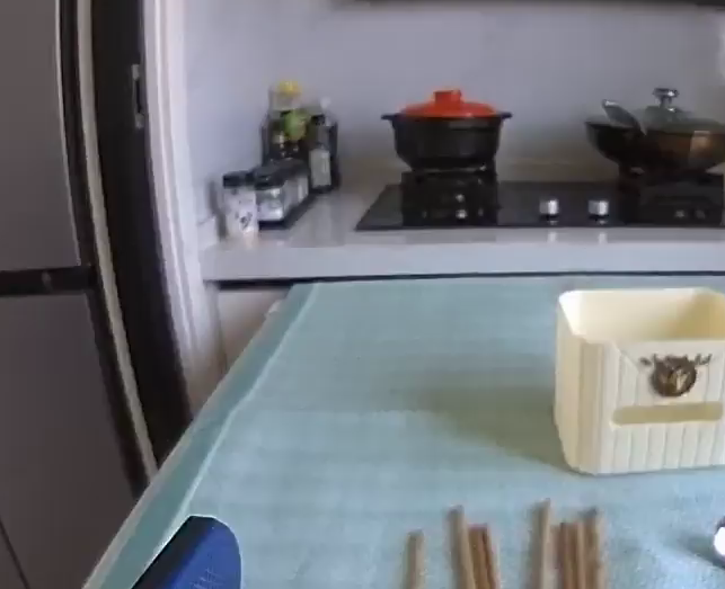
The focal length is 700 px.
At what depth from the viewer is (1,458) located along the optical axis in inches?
50.75

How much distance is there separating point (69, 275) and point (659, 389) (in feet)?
3.18

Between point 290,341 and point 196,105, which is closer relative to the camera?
point 290,341

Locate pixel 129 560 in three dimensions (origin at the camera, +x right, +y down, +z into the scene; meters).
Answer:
(-0.194, 0.203, 0.503)

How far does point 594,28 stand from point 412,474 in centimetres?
124.2

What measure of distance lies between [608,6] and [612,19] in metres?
0.03

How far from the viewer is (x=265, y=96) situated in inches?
58.31

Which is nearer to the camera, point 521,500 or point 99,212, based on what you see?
point 521,500

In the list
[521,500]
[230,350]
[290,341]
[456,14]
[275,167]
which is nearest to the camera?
[521,500]

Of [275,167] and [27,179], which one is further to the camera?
[275,167]

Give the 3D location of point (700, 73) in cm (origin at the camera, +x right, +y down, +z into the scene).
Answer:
(76.3, -53.1, 142.8)

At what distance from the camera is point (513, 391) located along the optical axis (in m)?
0.72

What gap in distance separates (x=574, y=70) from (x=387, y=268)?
755 mm

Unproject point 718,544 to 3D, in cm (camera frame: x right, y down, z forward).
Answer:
(24.7, 18.0, 42.4)

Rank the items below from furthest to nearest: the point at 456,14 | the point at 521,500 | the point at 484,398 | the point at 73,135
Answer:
the point at 456,14 > the point at 73,135 > the point at 484,398 > the point at 521,500

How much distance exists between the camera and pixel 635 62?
145.2 cm

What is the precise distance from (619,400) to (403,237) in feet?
2.10

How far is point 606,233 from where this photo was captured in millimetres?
1074

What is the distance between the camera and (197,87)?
1.12 meters

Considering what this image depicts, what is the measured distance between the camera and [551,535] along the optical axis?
1.597ft

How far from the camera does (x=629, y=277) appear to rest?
1020 millimetres

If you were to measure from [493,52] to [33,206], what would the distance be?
3.368ft

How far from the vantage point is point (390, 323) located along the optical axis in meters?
0.92
